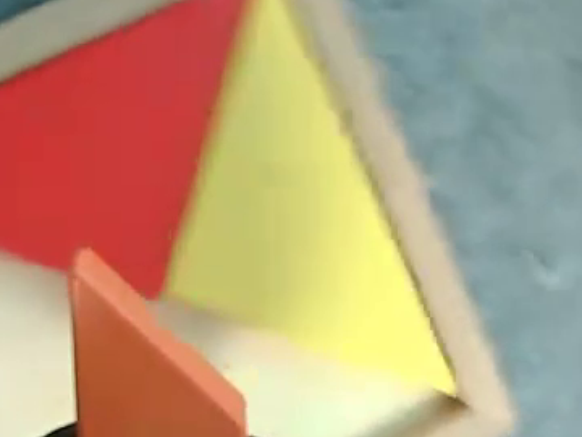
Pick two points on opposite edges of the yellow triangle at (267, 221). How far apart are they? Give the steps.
Actual size ~ 4.6 cm
Edge pixels: (172, 263), (370, 178)
Apparent size = sqrt((370 - 172)**2 + (263 - 178)**2) = 215 px
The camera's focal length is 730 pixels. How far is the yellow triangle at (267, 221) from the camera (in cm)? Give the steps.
Depth = focal length * actual size / apparent size = 730 * 4.6 / 215 = 15.6 cm
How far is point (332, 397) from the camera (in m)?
0.165
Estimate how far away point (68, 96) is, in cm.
14.0
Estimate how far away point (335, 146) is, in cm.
15.3
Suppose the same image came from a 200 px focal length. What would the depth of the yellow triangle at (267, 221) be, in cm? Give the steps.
Depth = focal length * actual size / apparent size = 200 * 4.6 / 215 = 4.3 cm
